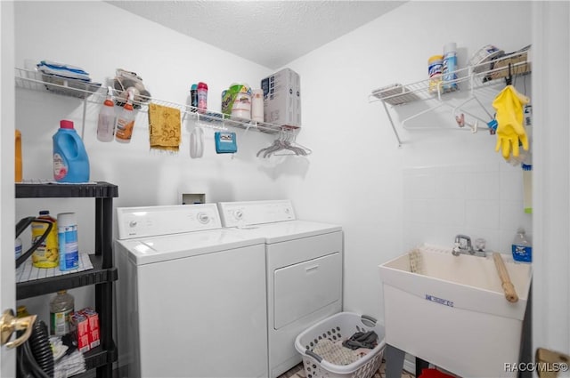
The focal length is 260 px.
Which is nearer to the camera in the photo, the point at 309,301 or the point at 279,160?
the point at 309,301

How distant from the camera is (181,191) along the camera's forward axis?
6.90 feet

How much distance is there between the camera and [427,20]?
1.74 m

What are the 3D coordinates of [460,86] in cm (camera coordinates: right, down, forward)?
(107, -62, 159)

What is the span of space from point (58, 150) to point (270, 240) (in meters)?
1.14

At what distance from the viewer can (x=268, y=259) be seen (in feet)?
5.29

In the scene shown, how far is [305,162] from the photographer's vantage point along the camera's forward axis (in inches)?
97.5

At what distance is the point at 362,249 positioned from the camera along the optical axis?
207 cm

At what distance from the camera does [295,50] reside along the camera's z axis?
2.42 metres

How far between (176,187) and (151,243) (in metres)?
0.69

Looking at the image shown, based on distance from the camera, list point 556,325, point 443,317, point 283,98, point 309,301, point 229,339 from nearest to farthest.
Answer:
point 556,325 < point 443,317 < point 229,339 < point 309,301 < point 283,98

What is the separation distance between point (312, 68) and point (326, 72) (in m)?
0.19

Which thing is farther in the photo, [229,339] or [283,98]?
[283,98]

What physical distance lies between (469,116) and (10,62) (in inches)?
78.6

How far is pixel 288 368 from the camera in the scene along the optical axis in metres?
1.75

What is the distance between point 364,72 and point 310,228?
1.29 m

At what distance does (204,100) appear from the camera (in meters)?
1.97

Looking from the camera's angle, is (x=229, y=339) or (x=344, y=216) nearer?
(x=229, y=339)

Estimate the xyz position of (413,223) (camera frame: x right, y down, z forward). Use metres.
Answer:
(0.88, 0.24, 1.80)

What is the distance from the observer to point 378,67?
1982 millimetres

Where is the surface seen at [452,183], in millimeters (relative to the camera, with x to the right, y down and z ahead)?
(1049, -33, 1638)

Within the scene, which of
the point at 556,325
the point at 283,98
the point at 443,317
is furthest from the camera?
the point at 283,98

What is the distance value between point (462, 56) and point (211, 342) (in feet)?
7.25
